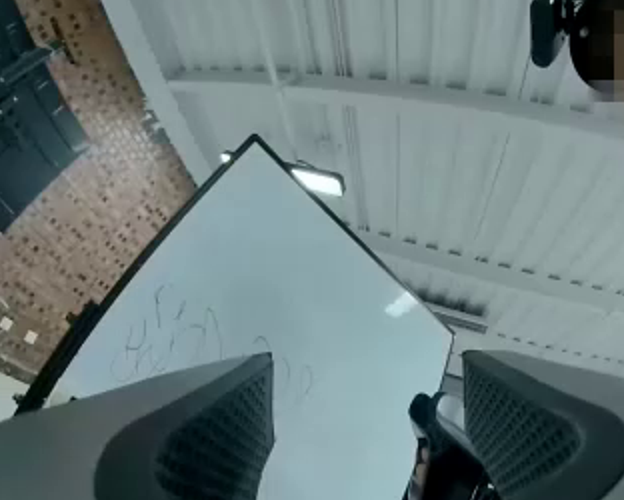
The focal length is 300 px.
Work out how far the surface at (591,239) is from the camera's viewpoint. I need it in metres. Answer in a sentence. The camera sees the surface at (591,239) at a depth of 1.789 metres.
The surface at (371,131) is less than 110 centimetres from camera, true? no
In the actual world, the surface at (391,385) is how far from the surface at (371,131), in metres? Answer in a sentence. The Euclidean distance from the surface at (391,385) to the surface at (371,131) measures 1.738 metres.
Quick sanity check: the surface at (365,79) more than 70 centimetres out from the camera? yes
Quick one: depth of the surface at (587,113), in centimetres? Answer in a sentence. The camera sees the surface at (587,113) at a depth of 113.5 centimetres.
